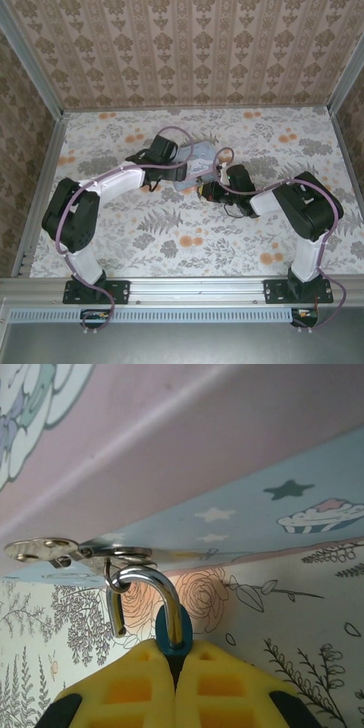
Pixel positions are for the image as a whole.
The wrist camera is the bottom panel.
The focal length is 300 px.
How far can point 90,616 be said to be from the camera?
166 millimetres

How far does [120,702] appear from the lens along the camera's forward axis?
0.235ft

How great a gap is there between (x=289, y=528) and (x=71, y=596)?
15.3 centimetres

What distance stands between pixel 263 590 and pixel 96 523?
2.36 inches

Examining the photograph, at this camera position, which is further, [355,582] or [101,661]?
[101,661]

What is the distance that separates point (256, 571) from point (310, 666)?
1.25 inches

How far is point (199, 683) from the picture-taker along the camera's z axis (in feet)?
0.229

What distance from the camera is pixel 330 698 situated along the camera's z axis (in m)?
0.078

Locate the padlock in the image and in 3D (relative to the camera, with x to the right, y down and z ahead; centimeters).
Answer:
[174,629], at (-0.2, 2.4, 8.5)

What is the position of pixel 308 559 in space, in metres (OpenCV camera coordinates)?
(0.037, 0.004, 0.088)

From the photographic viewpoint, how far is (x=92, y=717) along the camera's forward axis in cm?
5.6

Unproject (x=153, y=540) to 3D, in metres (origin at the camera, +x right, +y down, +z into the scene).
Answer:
(-0.007, -0.001, 0.075)

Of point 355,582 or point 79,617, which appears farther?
point 79,617

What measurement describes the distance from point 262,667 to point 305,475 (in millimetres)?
66

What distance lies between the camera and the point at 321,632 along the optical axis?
82mm

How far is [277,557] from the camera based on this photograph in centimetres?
9.5

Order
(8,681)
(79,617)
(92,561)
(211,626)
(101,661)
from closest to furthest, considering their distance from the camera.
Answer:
(92,561) → (211,626) → (101,661) → (79,617) → (8,681)

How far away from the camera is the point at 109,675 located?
0.070 meters
